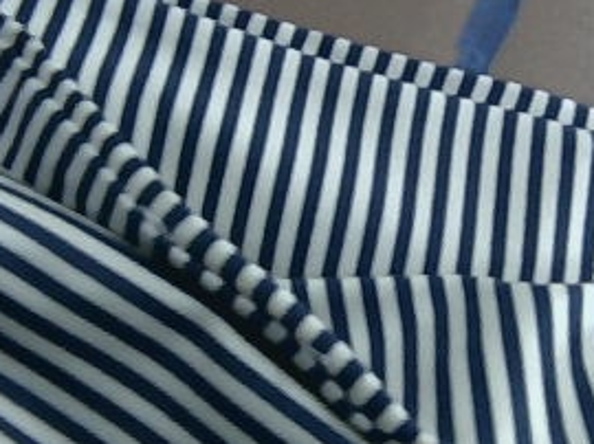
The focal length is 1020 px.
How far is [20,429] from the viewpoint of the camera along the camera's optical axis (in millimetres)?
170

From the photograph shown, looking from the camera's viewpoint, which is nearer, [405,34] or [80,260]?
[80,260]

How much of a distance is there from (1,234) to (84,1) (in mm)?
61

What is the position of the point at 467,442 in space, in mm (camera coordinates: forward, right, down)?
(172, 29, 38)

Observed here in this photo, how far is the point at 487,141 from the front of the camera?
209 millimetres

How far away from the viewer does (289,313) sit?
0.17m

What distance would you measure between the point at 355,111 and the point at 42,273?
0.07 metres

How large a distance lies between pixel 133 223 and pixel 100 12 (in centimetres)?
5.4

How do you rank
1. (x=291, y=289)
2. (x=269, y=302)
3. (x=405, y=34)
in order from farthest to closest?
(x=405, y=34), (x=291, y=289), (x=269, y=302)

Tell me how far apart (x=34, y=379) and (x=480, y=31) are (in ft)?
0.39

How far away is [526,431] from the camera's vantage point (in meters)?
0.17

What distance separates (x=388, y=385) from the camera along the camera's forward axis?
0.18m

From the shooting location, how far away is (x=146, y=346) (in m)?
0.17

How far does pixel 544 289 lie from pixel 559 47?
0.07m

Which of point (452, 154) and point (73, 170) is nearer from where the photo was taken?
point (73, 170)

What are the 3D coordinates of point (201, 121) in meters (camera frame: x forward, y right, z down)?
(0.201, -0.019, -0.020)

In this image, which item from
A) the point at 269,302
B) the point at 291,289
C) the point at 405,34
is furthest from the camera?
the point at 405,34

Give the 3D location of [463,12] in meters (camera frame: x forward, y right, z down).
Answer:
(0.224, 0.037, -0.047)

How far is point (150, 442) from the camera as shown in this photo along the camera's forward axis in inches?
6.71

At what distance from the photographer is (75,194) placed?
0.605 ft

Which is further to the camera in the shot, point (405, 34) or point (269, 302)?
point (405, 34)

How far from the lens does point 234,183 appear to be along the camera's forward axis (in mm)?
198

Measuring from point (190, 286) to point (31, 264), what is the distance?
2.6 cm
